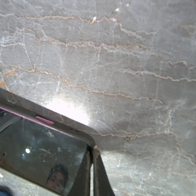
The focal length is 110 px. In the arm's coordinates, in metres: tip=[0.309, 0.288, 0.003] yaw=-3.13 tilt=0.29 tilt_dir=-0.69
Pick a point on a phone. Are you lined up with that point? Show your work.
Phone: pixel (23, 149)
Spot straight below the gripper: (92, 149)
Error right in the image ≈ -0.072 m
Error up in the image ≈ -0.009 m
Image right, in the arm's axes = (cos(yaw), sin(yaw)) = (cos(-3.13), sin(-3.13)) = (-1.000, -0.012)
Image up, in the arm's axes = (-sin(yaw), cos(yaw)) = (0.012, -1.000)
Move = error right * image right + error up * image up = -0.072 * (-1.000, -0.012) + (-0.009) * (0.012, -1.000) = (0.072, 0.010) m
Goal = tip + move = (0.309, 0.288) + (0.072, 0.010) = (0.381, 0.298) m
Distance to move = sqrt(0.072^2 + 0.010^2) = 0.073 m
Lined up (within 0.02 m)? 0.073 >= 0.02, so no
